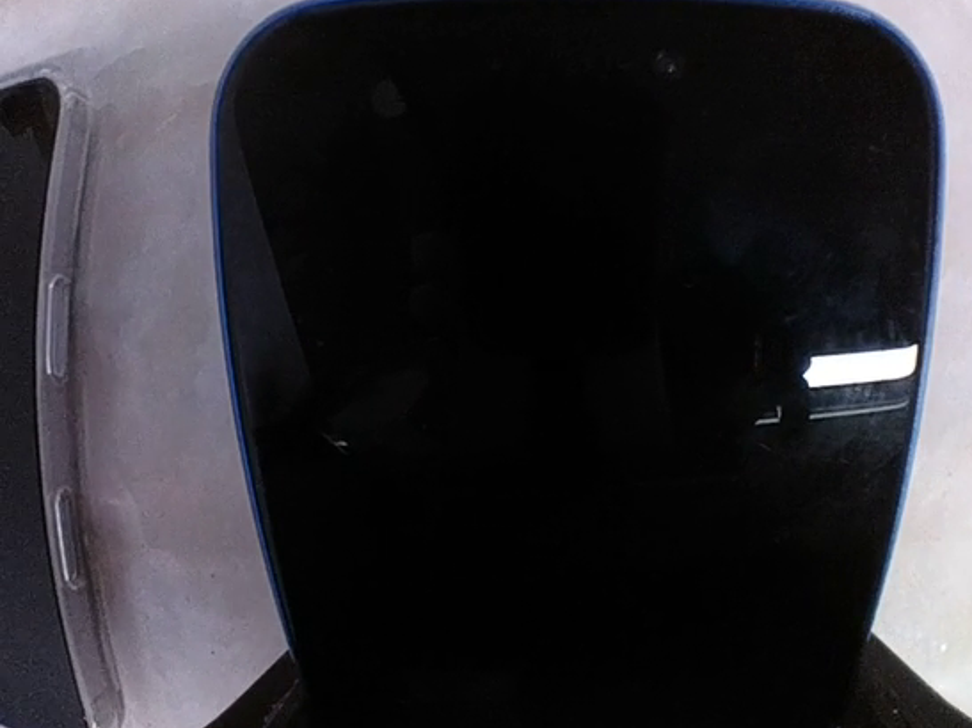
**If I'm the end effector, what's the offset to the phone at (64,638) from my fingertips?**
Left by 10.1 centimeters, down by 0.5 centimeters and back by 1.2 centimeters.

